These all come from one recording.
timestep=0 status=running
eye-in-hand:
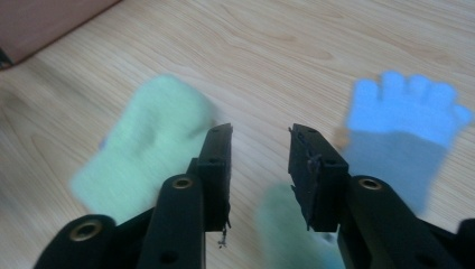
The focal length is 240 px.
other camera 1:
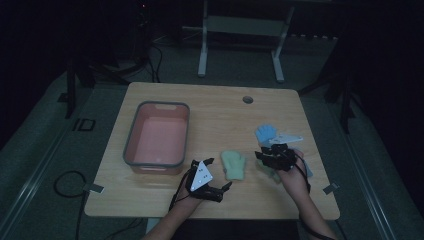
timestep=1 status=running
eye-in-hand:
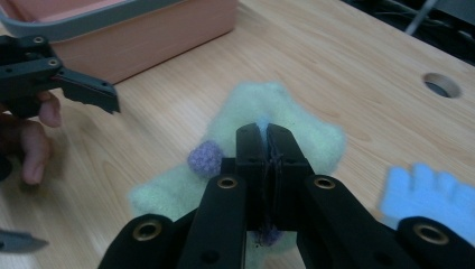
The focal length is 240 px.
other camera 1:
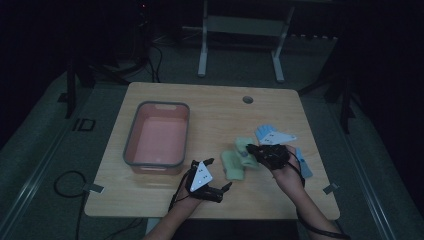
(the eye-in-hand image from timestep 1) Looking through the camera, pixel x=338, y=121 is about 27.5 cm away.
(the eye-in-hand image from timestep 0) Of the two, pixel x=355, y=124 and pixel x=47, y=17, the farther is pixel x=47, y=17.
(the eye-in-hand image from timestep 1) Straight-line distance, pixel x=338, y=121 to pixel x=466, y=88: 20.9 cm.
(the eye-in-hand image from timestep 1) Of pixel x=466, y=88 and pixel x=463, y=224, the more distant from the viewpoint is pixel x=466, y=88.
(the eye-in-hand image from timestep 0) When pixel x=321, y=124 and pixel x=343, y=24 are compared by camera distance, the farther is pixel x=343, y=24.
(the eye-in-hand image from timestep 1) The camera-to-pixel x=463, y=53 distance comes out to 143.3 cm.
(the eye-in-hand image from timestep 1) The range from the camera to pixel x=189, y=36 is 30.5 cm.
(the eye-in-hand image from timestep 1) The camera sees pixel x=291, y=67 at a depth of 32.3 cm.
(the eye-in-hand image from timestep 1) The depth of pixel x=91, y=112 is 25.3 cm.
